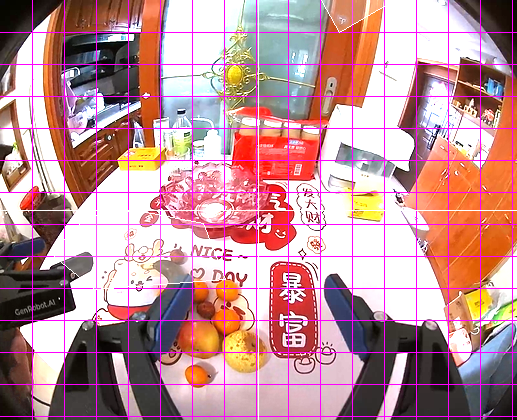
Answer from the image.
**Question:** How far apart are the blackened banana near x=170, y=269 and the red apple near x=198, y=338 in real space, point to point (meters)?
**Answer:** 0.151 meters

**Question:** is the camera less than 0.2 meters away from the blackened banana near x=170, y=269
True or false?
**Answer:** false

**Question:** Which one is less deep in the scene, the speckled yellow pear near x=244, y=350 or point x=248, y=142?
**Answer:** the speckled yellow pear near x=244, y=350

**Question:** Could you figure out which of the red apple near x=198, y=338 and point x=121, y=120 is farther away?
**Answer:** point x=121, y=120

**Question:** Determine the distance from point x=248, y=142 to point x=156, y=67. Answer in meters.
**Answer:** 0.511 meters

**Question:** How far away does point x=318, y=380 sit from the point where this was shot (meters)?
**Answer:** 0.253 meters

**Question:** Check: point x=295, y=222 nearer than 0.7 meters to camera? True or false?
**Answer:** true

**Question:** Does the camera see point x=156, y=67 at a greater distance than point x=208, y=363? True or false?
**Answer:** true

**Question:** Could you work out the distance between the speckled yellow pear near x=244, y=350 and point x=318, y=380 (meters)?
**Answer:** 0.155 meters

